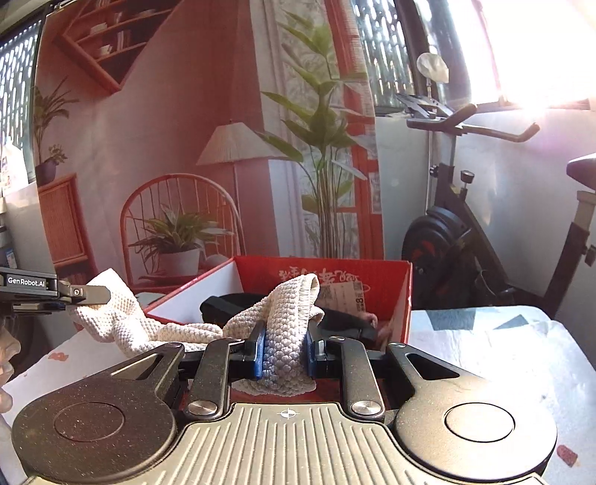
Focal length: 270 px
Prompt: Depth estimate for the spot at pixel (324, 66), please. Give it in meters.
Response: 0.766 meters

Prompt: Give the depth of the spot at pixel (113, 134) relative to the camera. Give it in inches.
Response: 28.0 inches

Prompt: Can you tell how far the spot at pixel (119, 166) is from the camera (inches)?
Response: 29.4 inches

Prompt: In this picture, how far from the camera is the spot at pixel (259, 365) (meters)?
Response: 0.093 meters

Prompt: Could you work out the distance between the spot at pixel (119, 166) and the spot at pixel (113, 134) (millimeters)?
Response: 114 millimeters

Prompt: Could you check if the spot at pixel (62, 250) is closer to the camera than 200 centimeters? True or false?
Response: True

